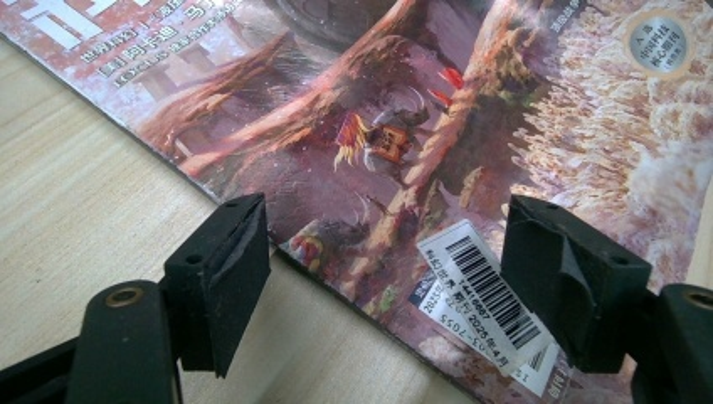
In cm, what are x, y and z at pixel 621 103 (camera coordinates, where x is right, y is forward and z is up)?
(10.6, 14.4, 3.9)

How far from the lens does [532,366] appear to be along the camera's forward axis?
0.094 m

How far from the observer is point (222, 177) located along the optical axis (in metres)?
0.111

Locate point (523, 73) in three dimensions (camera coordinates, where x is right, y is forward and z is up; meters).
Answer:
(0.067, 0.144, 0.051)

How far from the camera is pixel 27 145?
0.118m

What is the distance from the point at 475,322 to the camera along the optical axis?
0.319 feet

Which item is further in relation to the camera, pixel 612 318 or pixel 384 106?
pixel 384 106

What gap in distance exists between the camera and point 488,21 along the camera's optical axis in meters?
0.154

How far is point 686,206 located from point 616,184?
2.4 cm

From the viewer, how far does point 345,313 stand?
102 mm

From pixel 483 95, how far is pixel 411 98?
0.028 meters

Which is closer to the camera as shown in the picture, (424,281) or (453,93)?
(424,281)

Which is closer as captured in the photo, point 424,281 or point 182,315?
point 182,315

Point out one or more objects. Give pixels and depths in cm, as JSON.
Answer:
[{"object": "barcode sticker", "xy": [488, 295], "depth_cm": 10.1}]

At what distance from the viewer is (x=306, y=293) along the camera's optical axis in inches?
4.07

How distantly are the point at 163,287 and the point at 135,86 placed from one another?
0.302 ft

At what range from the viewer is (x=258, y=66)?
133mm

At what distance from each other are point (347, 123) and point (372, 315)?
2.48 inches
